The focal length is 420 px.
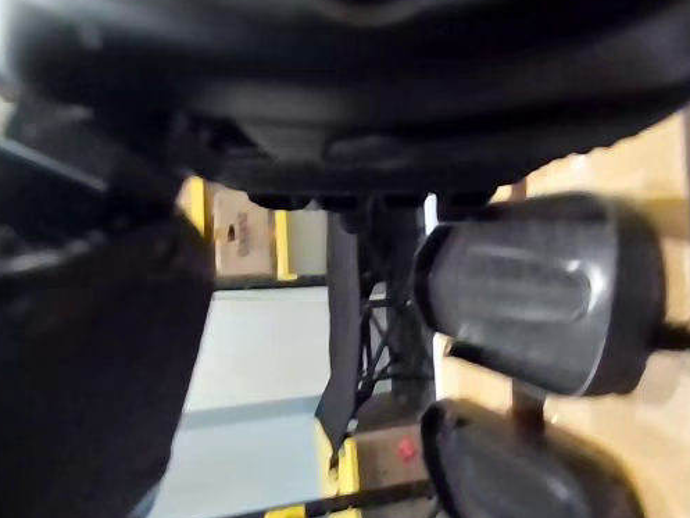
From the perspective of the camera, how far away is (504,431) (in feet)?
1.18

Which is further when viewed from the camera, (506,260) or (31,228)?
(506,260)

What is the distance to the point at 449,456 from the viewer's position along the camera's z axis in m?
0.43

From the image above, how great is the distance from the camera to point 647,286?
0.773 ft

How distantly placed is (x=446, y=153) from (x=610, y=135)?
0.02 m

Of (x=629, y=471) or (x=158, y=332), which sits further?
(x=629, y=471)

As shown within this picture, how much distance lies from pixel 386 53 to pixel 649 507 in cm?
31.7

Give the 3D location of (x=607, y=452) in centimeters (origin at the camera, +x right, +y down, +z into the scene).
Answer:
(17.6, 12.9, 27.9)

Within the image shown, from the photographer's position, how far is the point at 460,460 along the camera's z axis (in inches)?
16.18

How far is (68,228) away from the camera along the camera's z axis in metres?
0.05

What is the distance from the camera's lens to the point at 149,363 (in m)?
0.06

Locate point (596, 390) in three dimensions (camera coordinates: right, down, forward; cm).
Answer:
(15.7, 8.3, 26.3)

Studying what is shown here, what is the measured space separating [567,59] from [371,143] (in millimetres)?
26

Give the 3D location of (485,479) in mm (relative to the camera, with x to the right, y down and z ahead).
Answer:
(127, 200, 372)

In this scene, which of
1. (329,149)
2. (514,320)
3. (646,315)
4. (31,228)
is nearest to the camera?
(31,228)

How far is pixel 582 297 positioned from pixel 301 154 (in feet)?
0.84

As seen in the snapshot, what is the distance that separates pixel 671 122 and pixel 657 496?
21.5 cm

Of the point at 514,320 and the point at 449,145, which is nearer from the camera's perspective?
the point at 449,145

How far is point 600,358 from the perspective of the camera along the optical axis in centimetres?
25.2

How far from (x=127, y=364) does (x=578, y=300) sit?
277 millimetres

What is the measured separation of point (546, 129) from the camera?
0.06 m

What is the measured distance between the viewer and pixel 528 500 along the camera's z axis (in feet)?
1.05

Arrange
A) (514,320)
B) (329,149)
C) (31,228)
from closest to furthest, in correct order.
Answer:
(31,228)
(329,149)
(514,320)
